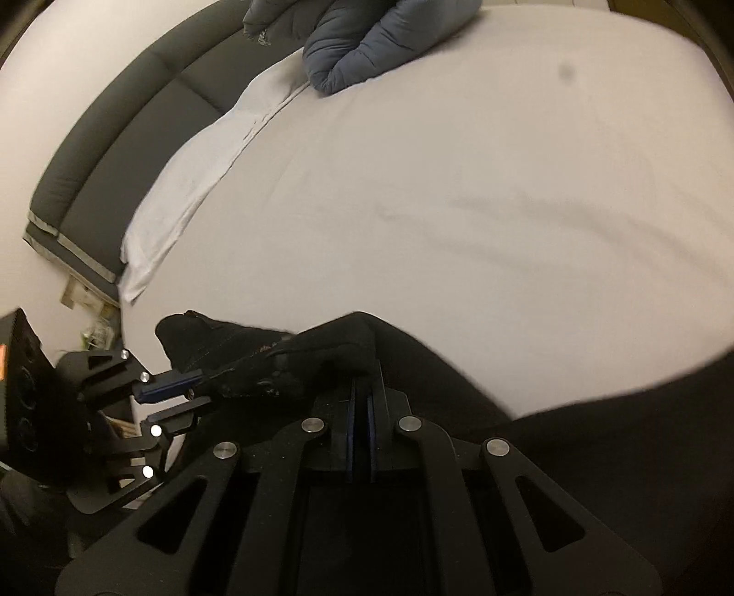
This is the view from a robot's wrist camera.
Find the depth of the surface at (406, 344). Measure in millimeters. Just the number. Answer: 149
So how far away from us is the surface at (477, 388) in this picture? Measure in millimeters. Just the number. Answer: 128
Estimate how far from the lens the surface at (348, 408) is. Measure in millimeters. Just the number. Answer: 90
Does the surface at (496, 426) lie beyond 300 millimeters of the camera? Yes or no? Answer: no
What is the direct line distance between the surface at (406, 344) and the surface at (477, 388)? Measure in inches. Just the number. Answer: 2
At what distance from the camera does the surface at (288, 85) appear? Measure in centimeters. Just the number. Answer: 71
